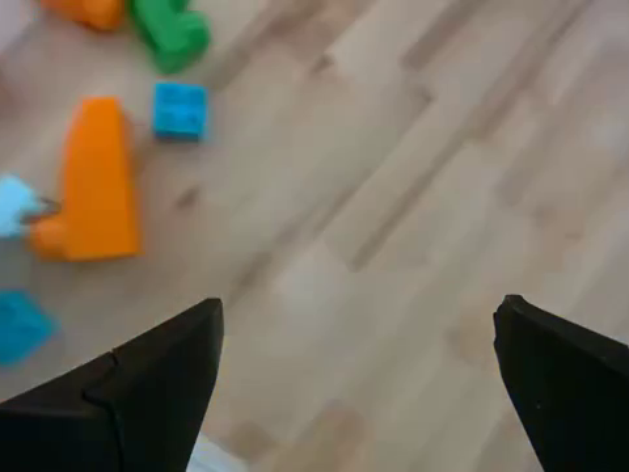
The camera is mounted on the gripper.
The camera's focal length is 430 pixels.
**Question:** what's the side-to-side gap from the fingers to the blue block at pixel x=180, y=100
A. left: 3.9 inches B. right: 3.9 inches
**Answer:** A. left: 3.9 inches

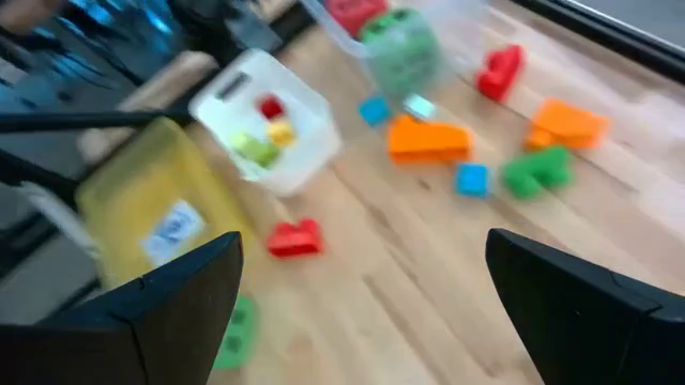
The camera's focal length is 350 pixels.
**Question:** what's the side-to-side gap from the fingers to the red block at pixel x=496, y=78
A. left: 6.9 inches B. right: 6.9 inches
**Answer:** B. right: 6.9 inches

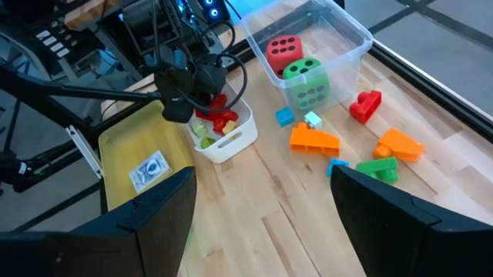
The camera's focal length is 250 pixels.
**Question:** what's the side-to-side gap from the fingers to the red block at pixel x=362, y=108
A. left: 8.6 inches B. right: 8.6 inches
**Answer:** B. right: 8.6 inches

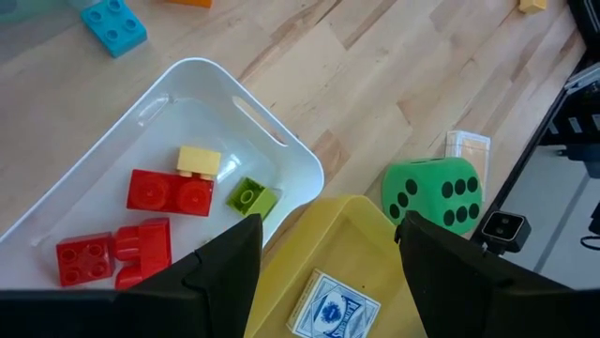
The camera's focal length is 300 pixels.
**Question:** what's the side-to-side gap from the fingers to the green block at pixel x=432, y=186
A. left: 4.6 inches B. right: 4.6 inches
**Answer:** B. right: 4.6 inches

